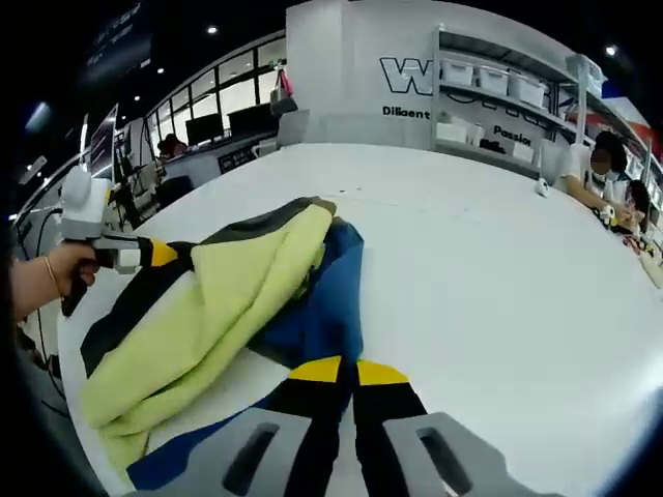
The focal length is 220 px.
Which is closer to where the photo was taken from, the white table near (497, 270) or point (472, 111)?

white table near (497, 270)

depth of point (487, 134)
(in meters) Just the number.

1.741

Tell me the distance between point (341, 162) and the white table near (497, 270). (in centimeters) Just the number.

52.0

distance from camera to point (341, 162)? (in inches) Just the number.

23.4

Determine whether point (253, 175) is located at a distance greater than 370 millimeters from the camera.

yes

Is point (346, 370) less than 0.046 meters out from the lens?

no

